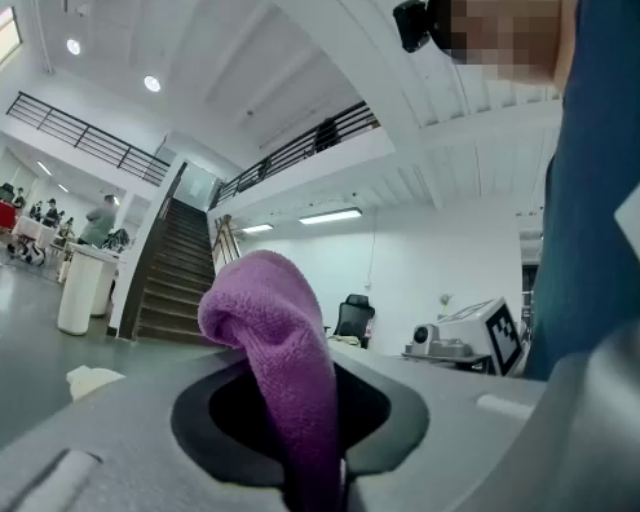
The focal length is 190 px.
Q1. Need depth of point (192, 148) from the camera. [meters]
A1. 5.303 meters

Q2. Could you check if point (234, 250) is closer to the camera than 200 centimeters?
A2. No

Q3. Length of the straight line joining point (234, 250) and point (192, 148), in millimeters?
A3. 4894 millimeters

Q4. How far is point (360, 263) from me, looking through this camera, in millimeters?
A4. 3106 millimeters

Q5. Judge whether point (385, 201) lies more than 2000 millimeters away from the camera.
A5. Yes

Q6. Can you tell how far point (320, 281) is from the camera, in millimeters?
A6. 3473 millimeters

